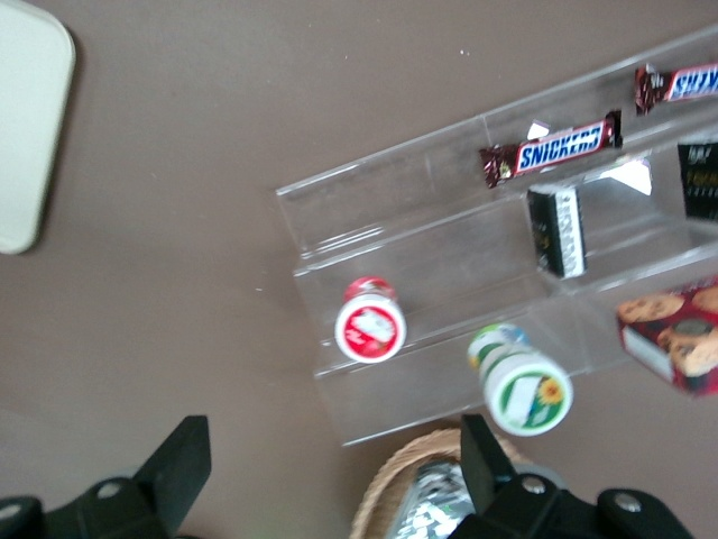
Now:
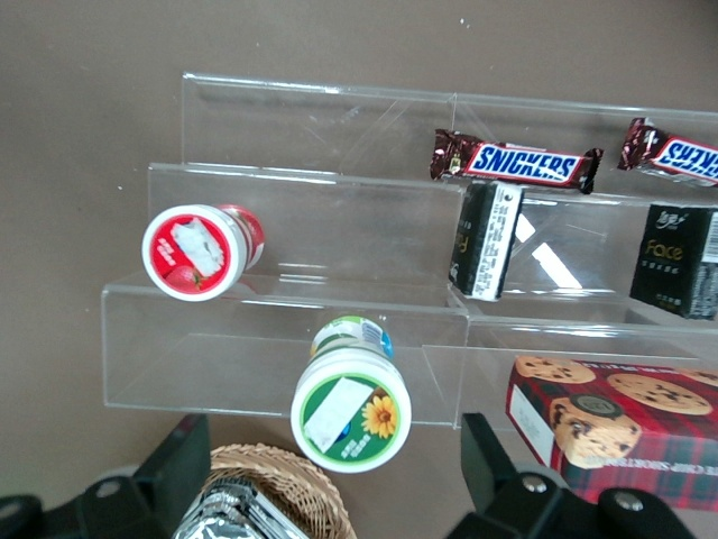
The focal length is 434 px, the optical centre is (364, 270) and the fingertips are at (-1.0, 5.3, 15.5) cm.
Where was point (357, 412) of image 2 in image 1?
[534, 395]
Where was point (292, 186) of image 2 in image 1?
[398, 247]
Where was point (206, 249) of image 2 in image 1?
[379, 325]
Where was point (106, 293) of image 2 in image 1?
[319, 375]
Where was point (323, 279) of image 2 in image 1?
[446, 301]
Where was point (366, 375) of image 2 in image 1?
[531, 371]
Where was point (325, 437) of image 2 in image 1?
[520, 417]
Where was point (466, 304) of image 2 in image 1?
[563, 284]
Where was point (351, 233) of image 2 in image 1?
[453, 260]
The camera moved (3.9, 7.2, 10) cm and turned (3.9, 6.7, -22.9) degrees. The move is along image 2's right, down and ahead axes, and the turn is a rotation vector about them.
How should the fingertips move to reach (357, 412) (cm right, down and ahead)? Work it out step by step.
Match in image 1: (534, 395)
Lens distortion: small
Without the rotation = (534, 395) rotated by (-3.9, -6.7, 22.9) degrees = (416, 469)
Disparity in x = 416 - 357 = 59 px
Pixels from centre = 416 - 364 = 52 px
Depth = (focal length × move right - pixels from centre × move ahead) / disparity = (434 × 3.9 - 52 × 10) / 59 = (1692.6 - 520) / 59 = 1172.6 / 59 = 19.9 cm
Right of the camera = (x - centre x) × depth / focal length = (357 - 364) × 19.9 / 434 = -0.3 cm
Down from the camera = (y - centre y) × depth / focal length = (412 - 270) × 19.9 / 434 = 6.5 cm
Offset = (right, down, depth) - fingertips = (-0.3, 6.5, 19.9) - (-1.0, 5.3, 15.5) = (0.7, 1.2, 4.4) cm
Between the fingers? no
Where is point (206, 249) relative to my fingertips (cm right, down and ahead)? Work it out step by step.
Match in image 1: (379, 325)
Lens distortion: small
Without the rotation = (379, 325) rotated by (-3.9, -6.7, 22.9) degrees = (300, 346)
Disparity in y = 346 - 249 = 97 px
Pixels from centre = 346 - 270 = 76 px
Depth = (focal length × move down - pixels from centre × move ahead) / disparity = (434 × 7.2 - 76 × 10) / 97 = (3124.8 - 760) / 97 = 2364.8 / 97 = 24.4 cm
Right of the camera = (x - centre x) × depth / focal length = (206 - 364) × 24.4 / 434 = -8.9 cm
Down from the camera = (y - centre y) × depth / focal length = (249 - 270) × 24.4 / 434 = -1.2 cm
Offset = (right, down, depth) - fingertips = (-8.9, -1.2, 24.4) - (-1.0, 5.3, 15.5) = (-7.9, -6.5, 8.9) cm
Between the fingers? no
